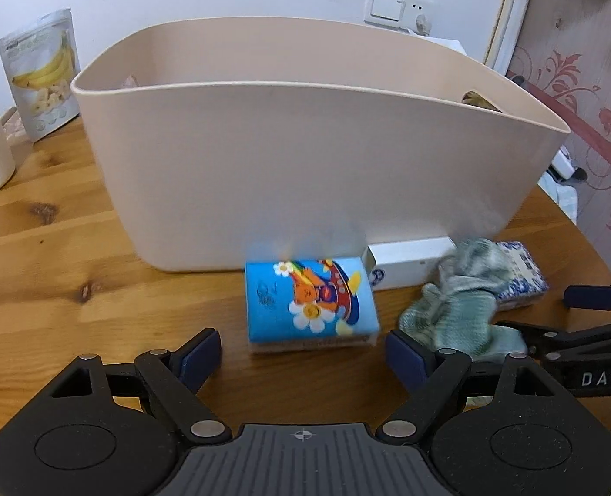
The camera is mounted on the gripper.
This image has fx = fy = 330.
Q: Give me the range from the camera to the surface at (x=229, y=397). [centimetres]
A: 14 cm
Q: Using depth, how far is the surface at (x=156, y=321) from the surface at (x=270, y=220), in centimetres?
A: 9 cm
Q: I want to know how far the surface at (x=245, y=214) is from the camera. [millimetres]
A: 145 mm
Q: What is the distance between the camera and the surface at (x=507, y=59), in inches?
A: 25 in
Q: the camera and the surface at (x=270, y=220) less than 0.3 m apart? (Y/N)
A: Y
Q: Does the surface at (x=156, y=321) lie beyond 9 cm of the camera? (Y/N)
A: Y
